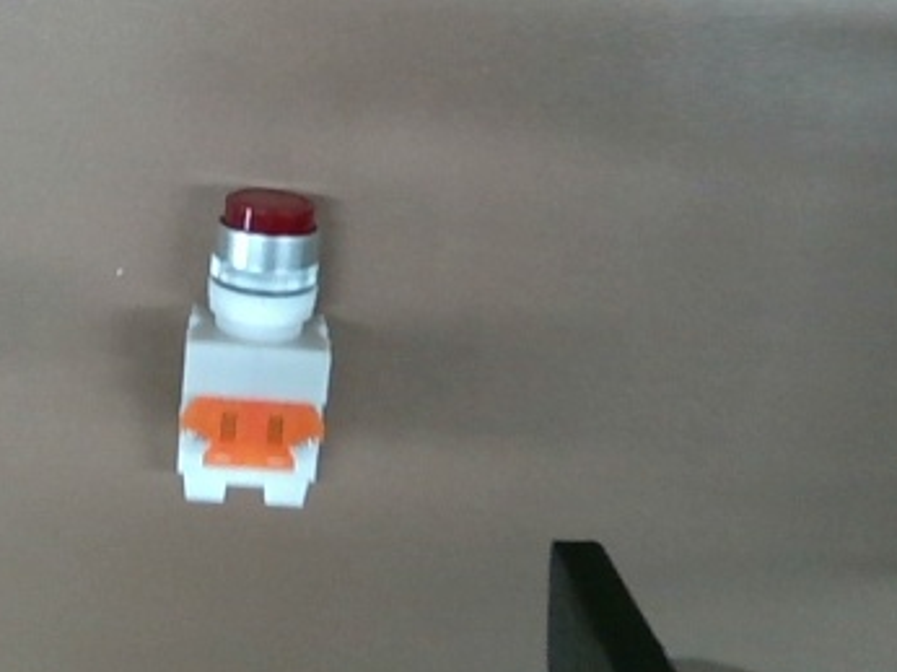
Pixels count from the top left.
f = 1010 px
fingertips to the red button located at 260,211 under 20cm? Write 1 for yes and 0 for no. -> 1
